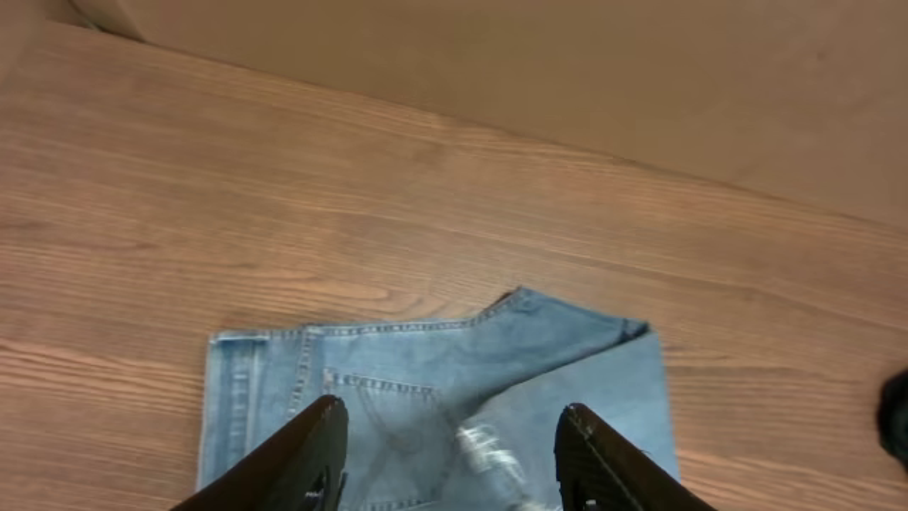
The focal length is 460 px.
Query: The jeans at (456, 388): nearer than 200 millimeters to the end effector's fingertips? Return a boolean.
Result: false
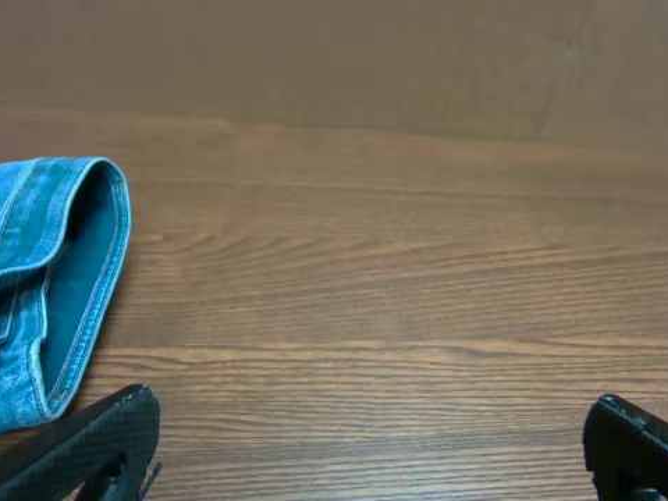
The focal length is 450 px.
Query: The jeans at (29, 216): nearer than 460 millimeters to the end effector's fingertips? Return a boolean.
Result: true
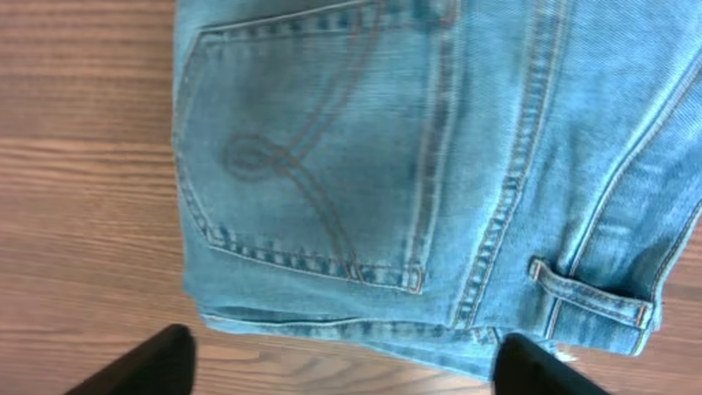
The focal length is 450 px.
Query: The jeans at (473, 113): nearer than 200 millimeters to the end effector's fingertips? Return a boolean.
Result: true
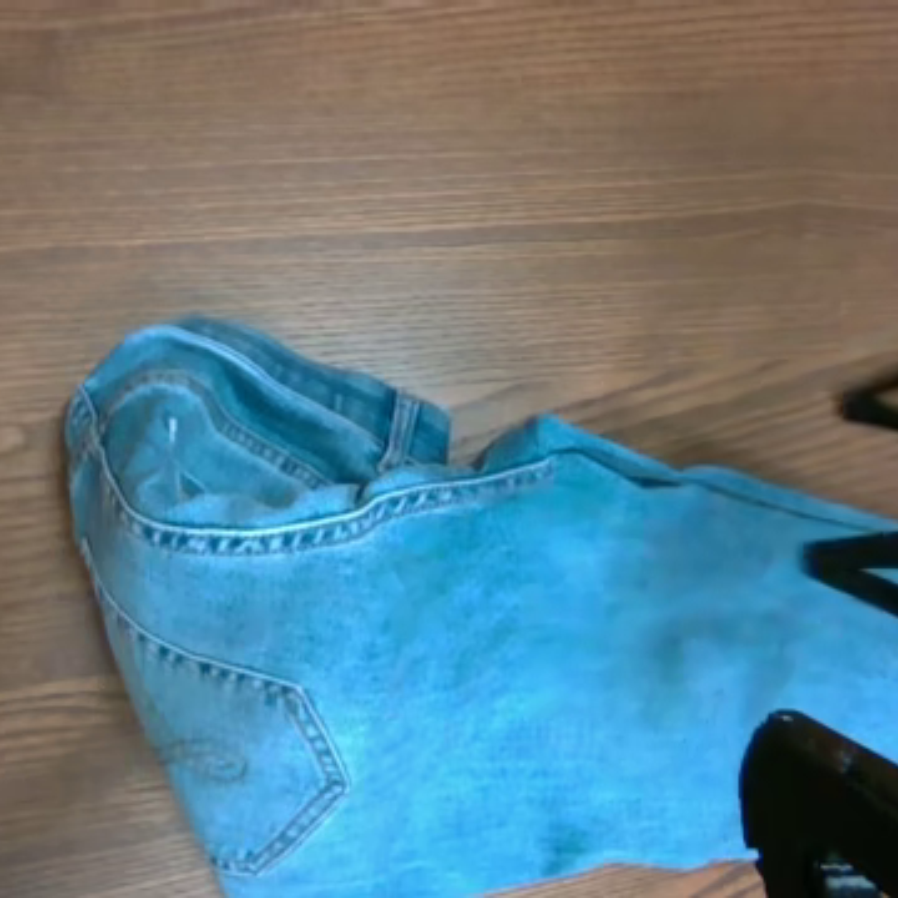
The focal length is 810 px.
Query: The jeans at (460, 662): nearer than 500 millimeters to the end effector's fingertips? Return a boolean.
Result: true
